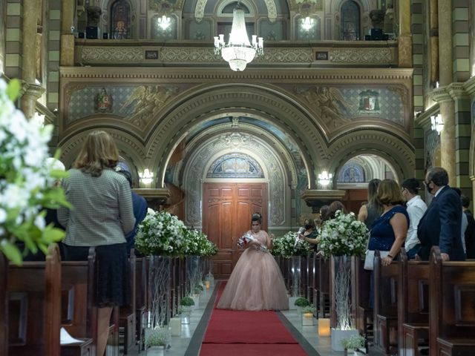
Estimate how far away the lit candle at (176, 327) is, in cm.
1031.2
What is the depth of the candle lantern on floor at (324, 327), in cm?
1025.0
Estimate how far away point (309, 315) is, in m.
11.883
